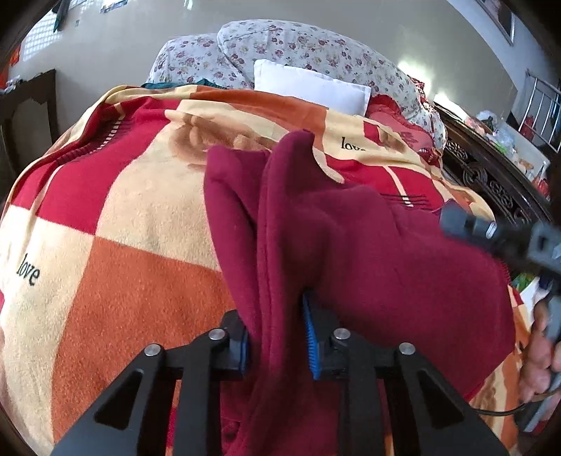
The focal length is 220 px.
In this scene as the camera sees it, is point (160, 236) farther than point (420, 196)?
No

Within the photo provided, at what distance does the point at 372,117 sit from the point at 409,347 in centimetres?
81.8

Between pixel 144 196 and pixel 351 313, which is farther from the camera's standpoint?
pixel 144 196

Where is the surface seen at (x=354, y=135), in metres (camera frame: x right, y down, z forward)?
(0.146, -0.196, 0.369)

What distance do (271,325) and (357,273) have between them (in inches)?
2.93

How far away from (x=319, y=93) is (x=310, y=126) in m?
0.318

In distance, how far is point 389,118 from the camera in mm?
662

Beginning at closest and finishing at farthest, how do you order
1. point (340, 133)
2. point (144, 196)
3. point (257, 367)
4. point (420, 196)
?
point (257, 367), point (144, 196), point (420, 196), point (340, 133)

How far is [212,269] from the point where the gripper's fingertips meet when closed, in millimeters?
51

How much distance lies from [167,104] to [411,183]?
0.433 metres

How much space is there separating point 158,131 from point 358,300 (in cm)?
27.6

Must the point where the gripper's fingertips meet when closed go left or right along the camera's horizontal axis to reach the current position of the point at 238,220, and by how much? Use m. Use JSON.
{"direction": "left", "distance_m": 0.022}

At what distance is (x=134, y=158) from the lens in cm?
17.2

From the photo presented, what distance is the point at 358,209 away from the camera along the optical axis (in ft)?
0.545

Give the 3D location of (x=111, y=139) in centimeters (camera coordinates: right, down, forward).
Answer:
(-26.0, -14.9, 23.3)

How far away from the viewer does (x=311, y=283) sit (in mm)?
120

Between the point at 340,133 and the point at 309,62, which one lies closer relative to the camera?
the point at 340,133

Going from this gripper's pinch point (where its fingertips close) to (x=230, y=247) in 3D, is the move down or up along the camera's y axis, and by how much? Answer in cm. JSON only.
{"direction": "up", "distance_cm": 2.9}

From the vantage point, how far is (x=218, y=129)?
0.748ft

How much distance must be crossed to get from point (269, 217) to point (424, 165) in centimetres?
47.8

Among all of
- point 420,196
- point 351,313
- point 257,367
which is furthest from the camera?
point 420,196

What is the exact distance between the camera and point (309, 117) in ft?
1.163

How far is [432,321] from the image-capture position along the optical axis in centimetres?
12.5

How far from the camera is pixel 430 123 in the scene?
73.0 cm

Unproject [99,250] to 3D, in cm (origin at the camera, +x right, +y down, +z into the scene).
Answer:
(-14.1, 1.1, 12.4)

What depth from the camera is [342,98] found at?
572 mm

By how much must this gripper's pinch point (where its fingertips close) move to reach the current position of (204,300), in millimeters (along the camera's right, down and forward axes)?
(-51, 9, 6)
